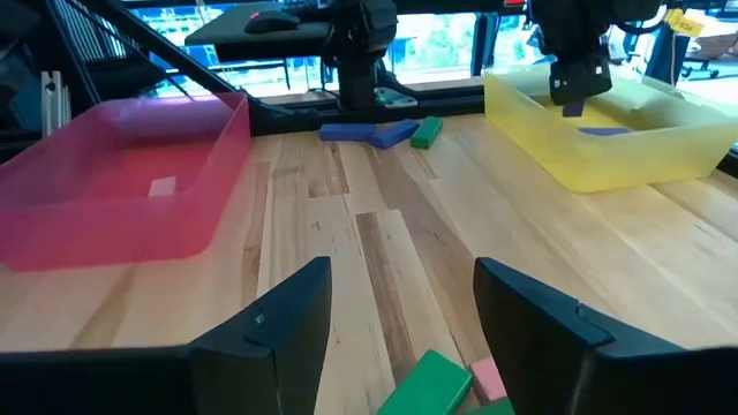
For the tool tip to get to the green block located at (431, 391), move it 0.8 inches right, 4.3 inches down and 2.4 inches forward.
Distance from the claw tips to the pink block located at (490, 392) is estimated at 5.3 inches.
The purple block located at (396, 133) lies ahead of the gripper tips, along the gripper axis, by 15.8 inches.
In the left-right direction, the red tray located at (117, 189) is displaced from the claw by 11.9 inches left.
The camera sees the red tray at a depth of 16.5 inches.
